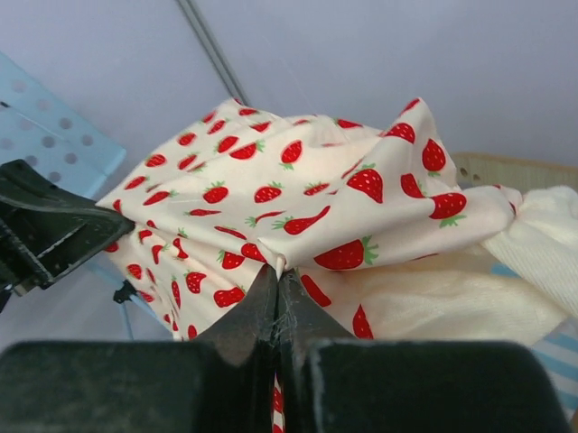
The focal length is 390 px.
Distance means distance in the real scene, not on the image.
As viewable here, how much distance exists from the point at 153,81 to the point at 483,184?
718 mm

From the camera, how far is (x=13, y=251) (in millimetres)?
304

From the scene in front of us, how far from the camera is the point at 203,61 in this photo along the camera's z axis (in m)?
0.957

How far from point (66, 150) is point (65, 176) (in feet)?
0.150

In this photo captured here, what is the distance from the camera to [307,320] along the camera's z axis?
0.086 metres

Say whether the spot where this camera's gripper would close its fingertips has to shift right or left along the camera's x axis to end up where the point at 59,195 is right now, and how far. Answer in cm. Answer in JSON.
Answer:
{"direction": "left", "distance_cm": 18.5}

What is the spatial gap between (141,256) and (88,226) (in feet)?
0.167

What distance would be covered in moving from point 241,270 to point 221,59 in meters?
0.912

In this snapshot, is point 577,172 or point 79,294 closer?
point 577,172

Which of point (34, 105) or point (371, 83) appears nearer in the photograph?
point (34, 105)

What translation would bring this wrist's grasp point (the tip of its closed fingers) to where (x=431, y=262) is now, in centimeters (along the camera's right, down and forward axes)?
(6.8, 0.1, 2.8)

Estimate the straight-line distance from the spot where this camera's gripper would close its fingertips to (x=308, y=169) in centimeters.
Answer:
8.4

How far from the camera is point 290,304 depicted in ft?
0.319

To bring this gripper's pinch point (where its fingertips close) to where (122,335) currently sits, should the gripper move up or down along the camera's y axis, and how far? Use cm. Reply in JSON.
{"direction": "down", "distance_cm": 26.6}

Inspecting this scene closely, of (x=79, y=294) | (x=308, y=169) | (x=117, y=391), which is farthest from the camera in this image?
(x=79, y=294)

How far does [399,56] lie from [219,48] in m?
0.467

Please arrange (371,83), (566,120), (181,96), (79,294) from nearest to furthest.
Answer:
(566,120) < (371,83) < (79,294) < (181,96)

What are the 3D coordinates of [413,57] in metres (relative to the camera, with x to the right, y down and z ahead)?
(0.211, -0.272, 0.670)

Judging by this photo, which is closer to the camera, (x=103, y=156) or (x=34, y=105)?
(x=34, y=105)

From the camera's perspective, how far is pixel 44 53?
2.386 feet

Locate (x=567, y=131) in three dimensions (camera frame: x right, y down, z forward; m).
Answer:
(0.429, -0.131, 0.605)

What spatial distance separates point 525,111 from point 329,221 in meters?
0.617

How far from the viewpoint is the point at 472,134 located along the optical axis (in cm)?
71.3

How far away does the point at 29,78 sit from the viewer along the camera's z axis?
0.629 m

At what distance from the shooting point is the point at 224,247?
17.6cm

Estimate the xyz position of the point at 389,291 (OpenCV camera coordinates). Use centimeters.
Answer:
(4.5, 3.4, 17.7)

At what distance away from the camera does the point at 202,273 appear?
194mm
